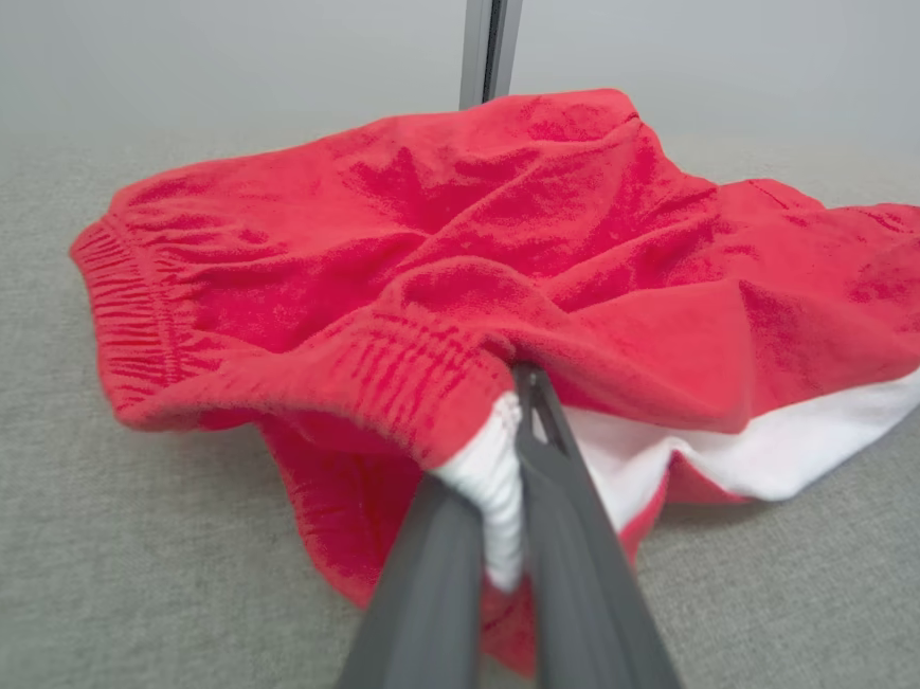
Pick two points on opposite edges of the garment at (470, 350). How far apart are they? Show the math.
Real size ~ 26.0 cm
Opposite edges: (84, 231), (836, 463)
Apparent size = sqrt((836 - 84)**2 + (463 - 231)**2) = 787 px
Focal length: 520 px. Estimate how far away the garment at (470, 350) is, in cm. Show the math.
Distance from the camera = focal length * real size / apparent size = 520 * 26.0 / 787 = 17.2 cm
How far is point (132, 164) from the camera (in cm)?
25.7
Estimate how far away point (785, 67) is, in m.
0.73
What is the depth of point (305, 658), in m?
0.12
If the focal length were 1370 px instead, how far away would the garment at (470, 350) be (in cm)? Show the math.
Distance from the camera = focal length * real size / apparent size = 1370 * 26.0 / 787 = 45.3 cm
